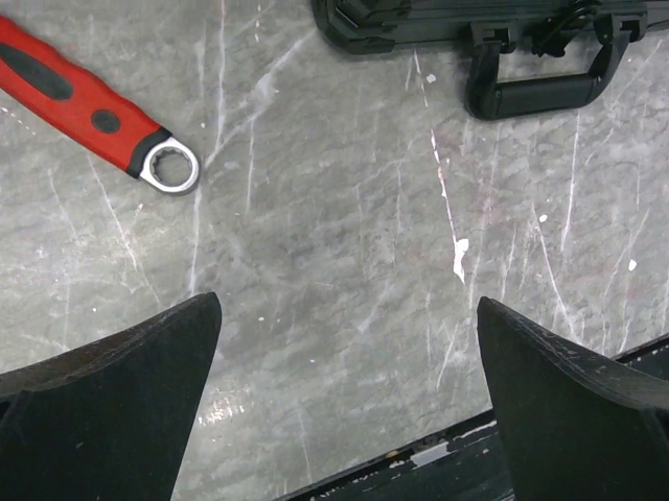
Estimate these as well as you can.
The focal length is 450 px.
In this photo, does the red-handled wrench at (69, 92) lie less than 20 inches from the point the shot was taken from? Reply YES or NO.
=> YES
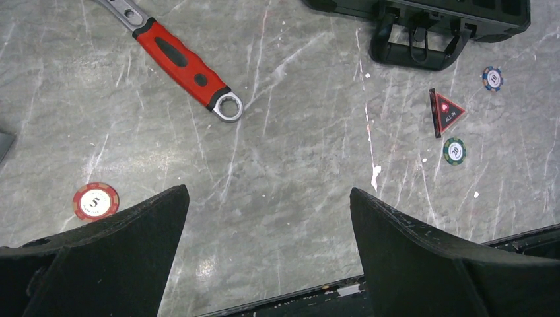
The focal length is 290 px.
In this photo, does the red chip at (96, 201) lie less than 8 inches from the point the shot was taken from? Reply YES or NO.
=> NO
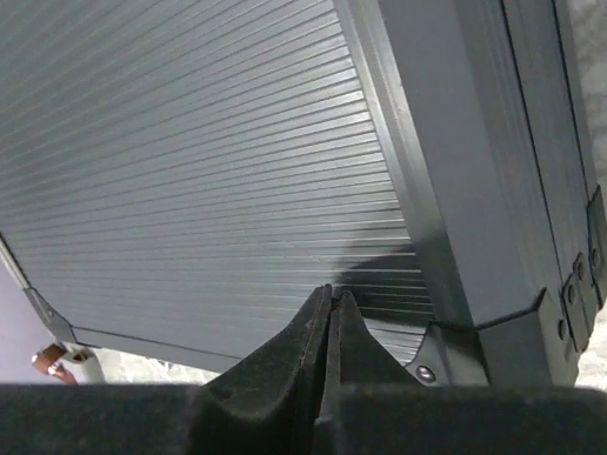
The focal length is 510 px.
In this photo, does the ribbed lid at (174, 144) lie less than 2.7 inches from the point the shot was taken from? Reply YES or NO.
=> NO
